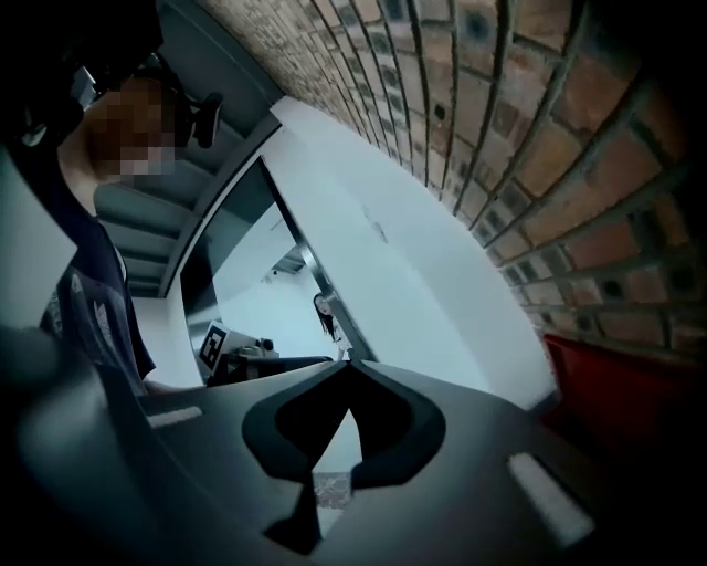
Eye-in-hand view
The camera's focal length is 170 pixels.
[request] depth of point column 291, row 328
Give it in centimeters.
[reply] Approx. 313.6 centimeters
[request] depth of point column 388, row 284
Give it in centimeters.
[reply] Approx. 63.8 centimeters
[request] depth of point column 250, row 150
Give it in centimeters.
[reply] Approx. 119.3 centimeters
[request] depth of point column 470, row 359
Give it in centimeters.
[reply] Approx. 47.5 centimeters
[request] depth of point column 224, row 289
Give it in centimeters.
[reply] Approx. 227.0 centimeters
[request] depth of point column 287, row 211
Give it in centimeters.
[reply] Approx. 88.6 centimeters
